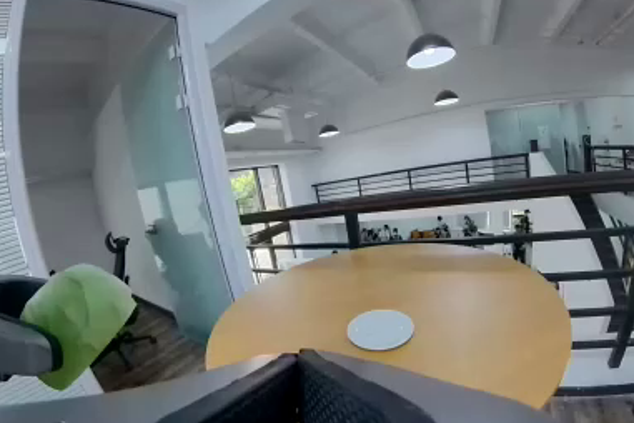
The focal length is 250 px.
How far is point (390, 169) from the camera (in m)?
6.860
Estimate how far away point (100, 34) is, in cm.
126.4
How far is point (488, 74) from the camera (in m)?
4.726
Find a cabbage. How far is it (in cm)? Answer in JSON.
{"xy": [79, 318], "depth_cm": 11.8}
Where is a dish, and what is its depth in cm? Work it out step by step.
Position in the image: (380, 328)
Edge pixels: (346, 330), (413, 330)
Size in the image = 413 - 346 = 67 px
Physical size ≈ 15.6 cm
Depth = focal length * physical size / size in the image = 250 * 15.6 / 67 = 58.2 cm
